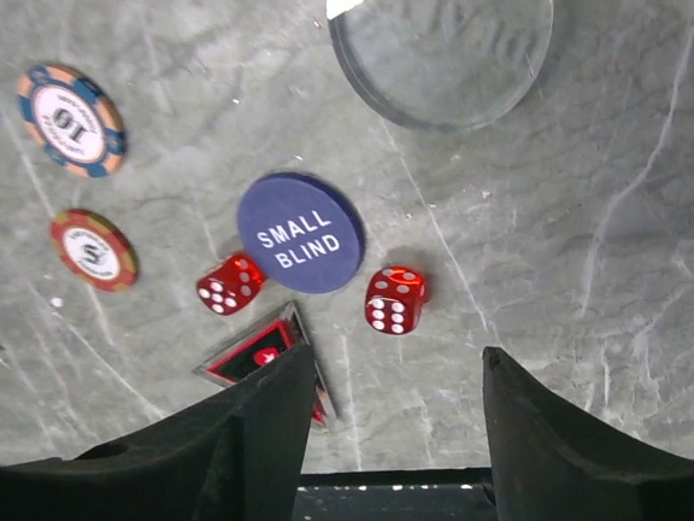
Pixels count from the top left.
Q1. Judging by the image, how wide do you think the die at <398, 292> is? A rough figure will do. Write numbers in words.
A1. Two centimetres.

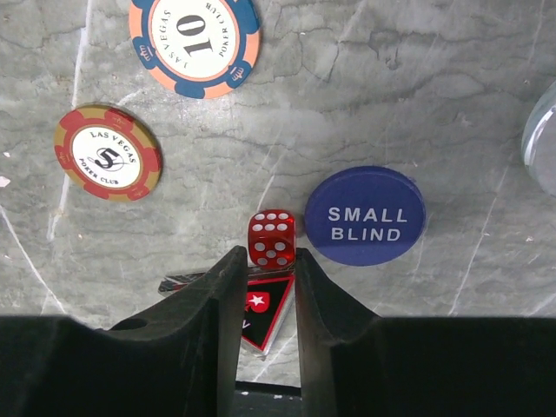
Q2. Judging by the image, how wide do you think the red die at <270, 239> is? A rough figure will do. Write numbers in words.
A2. Two centimetres.

